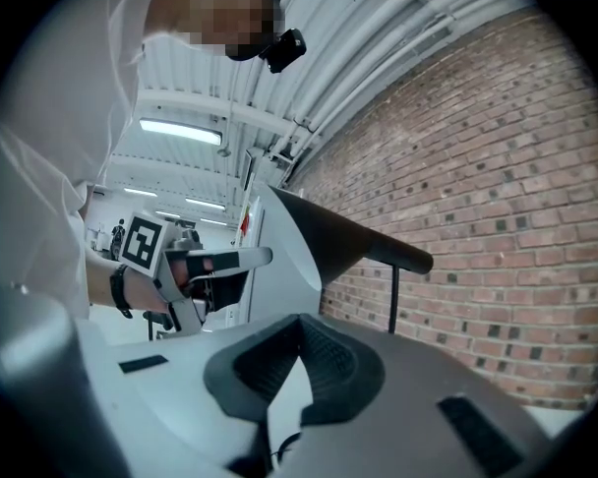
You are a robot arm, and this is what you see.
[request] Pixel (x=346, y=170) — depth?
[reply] It's roughly 1.112 m from the lens.
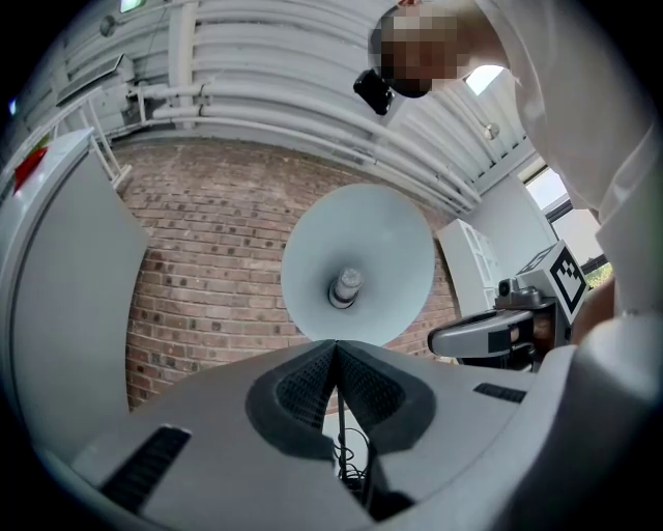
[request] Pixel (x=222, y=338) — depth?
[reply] It's roughly 0.527 m from the lens.
